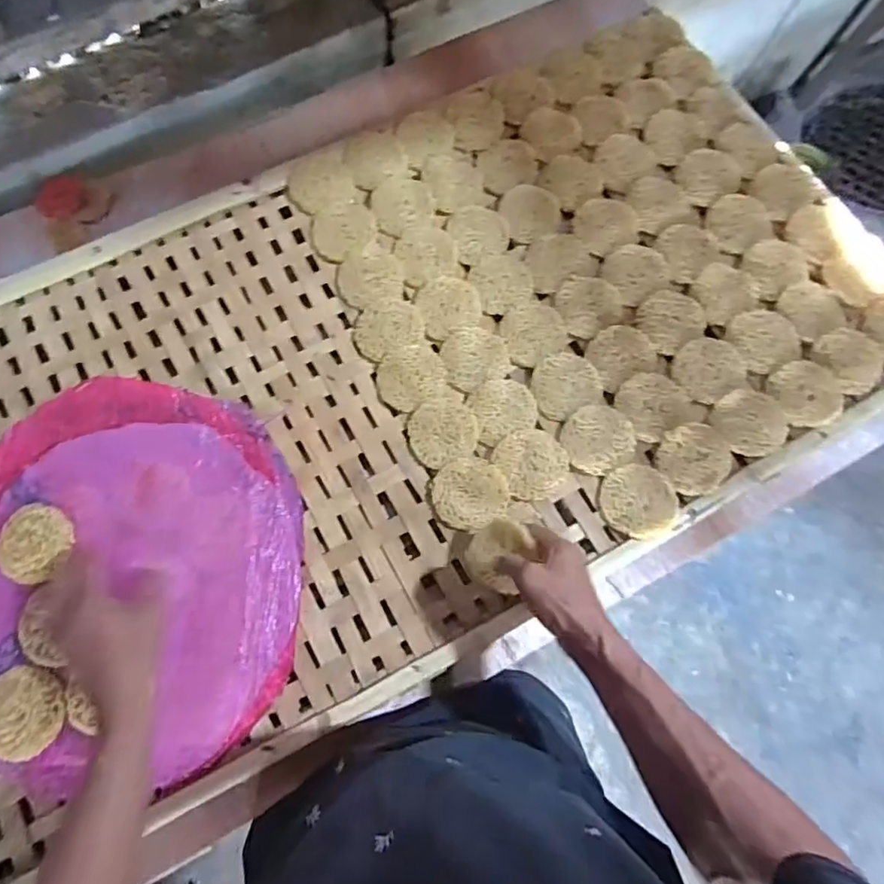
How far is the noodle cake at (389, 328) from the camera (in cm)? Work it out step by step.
Endpoints: (354, 344), (418, 314)
Actual size ≈ 8.4 cm
Size in the image = √((418 - 354)² + (344 - 314)²) = 71 px
Focal length ≈ 580 px
Distance from the camera = focal length · actual size / size in the image = 580 · 8.4 / 71 = 68.6 cm
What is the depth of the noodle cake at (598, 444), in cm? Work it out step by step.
Endpoints: (567, 458), (632, 425)
Actual size ≈ 8.1 cm
Size in the image = √((632 - 567)² + (458 - 425)²) = 73 px
Distance from the camera = focal length · actual size / size in the image = 580 · 8.1 / 73 = 64.4 cm
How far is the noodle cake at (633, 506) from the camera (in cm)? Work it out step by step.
Endpoints: (596, 501), (679, 501)
Actual size ≈ 8.9 cm
Size in the image = 679 - 596 = 83 px
Distance from the camera = focal length · actual size / size in the image = 580 · 8.9 / 83 = 62.2 cm
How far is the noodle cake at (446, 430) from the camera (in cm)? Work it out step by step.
Endpoints: (405, 433), (479, 433)
Actual size ≈ 8.3 cm
Size in the image = 479 - 405 = 74 px
Distance from the camera = focal length · actual size / size in the image = 580 · 8.3 / 74 = 65.1 cm
